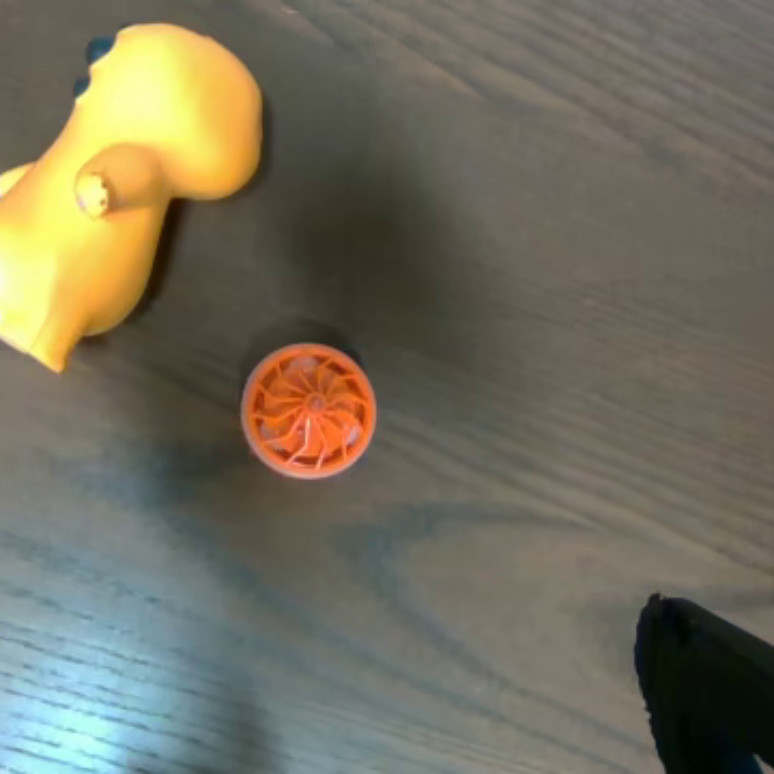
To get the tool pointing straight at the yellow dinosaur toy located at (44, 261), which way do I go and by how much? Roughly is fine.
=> left: 3 inches / up: 0 inches
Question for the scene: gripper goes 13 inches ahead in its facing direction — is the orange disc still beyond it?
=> no
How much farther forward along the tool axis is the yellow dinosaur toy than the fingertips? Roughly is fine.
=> 6 inches
